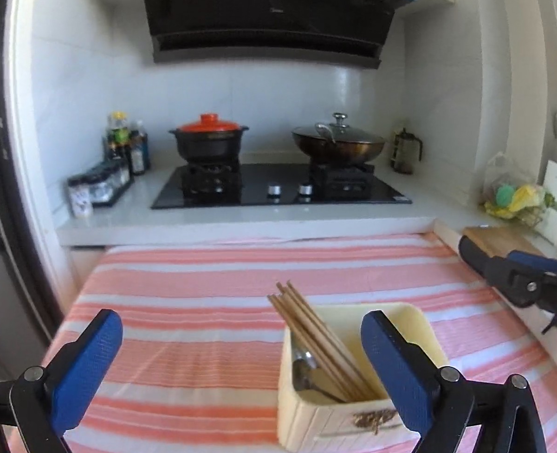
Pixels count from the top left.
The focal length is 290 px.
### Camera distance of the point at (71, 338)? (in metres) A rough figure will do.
0.34 metres

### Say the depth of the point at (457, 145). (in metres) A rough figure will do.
0.86 metres

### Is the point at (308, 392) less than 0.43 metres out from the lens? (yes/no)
Yes

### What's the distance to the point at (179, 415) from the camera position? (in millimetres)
275 millimetres

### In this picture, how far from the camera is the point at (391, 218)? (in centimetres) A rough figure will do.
71 centimetres

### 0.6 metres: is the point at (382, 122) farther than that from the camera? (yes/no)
Yes

